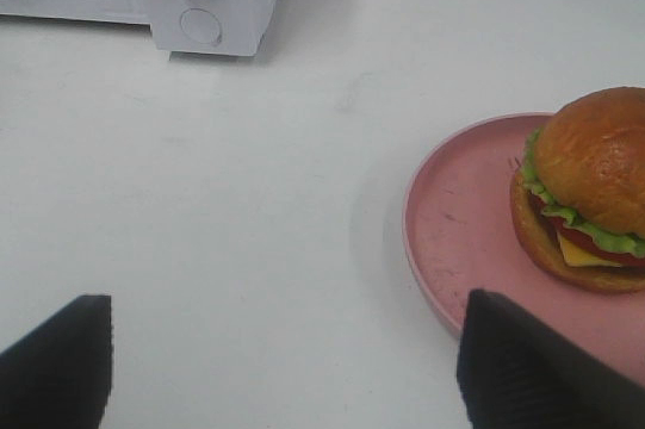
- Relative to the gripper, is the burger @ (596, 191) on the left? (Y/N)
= N.
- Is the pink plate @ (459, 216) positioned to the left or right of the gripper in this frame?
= right
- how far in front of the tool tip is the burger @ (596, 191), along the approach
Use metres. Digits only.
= 0.19
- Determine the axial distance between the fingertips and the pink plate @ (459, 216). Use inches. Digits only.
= 11
